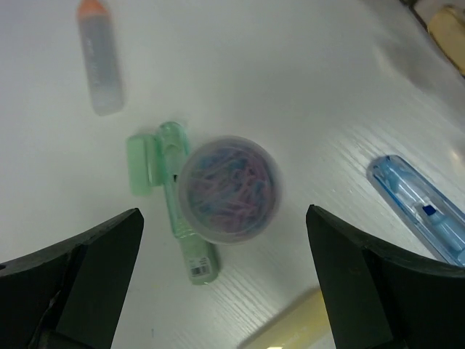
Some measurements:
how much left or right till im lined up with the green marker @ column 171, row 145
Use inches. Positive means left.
+1.5
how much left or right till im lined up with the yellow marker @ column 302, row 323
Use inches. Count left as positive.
-2.0
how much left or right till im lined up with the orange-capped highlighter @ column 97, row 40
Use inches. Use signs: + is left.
+4.0
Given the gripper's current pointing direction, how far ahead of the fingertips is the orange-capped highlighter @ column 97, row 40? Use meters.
0.146
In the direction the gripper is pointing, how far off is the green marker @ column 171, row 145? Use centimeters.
6.8
